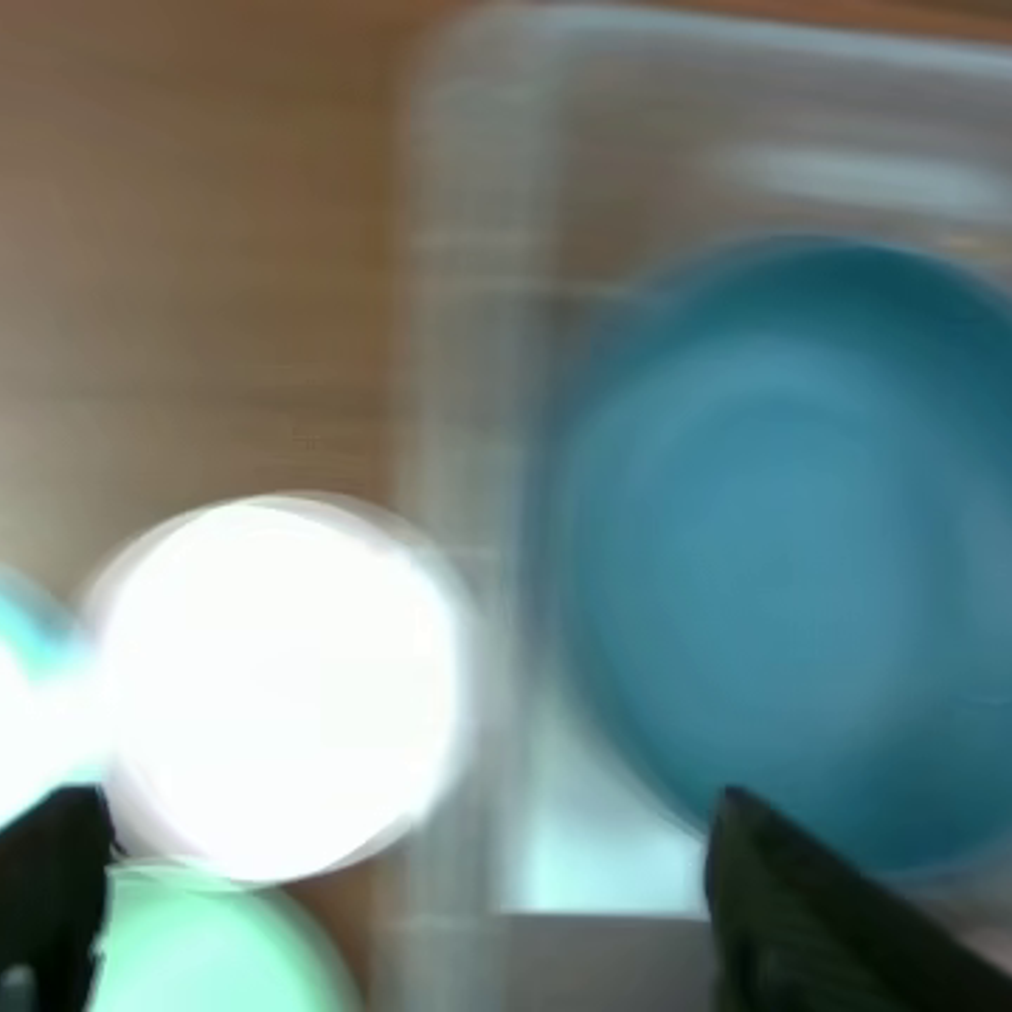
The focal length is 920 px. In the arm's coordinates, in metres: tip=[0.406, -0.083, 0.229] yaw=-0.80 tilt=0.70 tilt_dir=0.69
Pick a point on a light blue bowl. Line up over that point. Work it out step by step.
Light blue bowl: at (844, 577)
Where the gripper would land: (363, 759)
Offset right in the image ≈ 0.171 m
Offset up in the image ≈ 0.065 m
Image right, in the arm's axes = (cos(yaw), sin(yaw)) = (cos(-0.80), sin(-0.80)) = (0.697, -0.717)
Image up, in the arm's axes = (-sin(yaw), cos(yaw)) = (0.717, 0.697)
Move = offset right * image right + offset up * image up = 0.171 * (0.697, -0.717) + 0.065 * (0.717, 0.697) = (0.166, -0.077) m
New position = tip + move = (0.406, -0.083) + (0.166, -0.077) = (0.572, -0.160) m
Distance to move = sqrt(0.166^2 + (-0.077)^2) = 0.183 m
Lined up before moving (within 0.02 m)? 0.183 >= 0.02, so no
